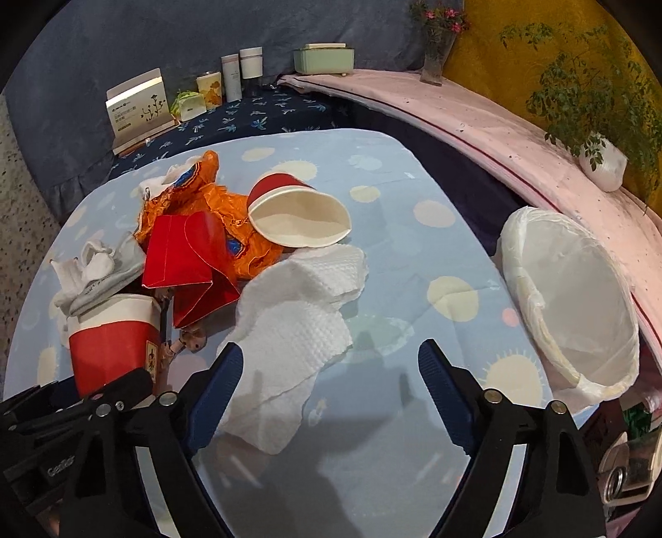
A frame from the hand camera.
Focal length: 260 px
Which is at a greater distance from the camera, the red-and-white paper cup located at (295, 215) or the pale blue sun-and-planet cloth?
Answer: The red-and-white paper cup.
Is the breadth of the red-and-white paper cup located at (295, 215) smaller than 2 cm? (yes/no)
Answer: No.
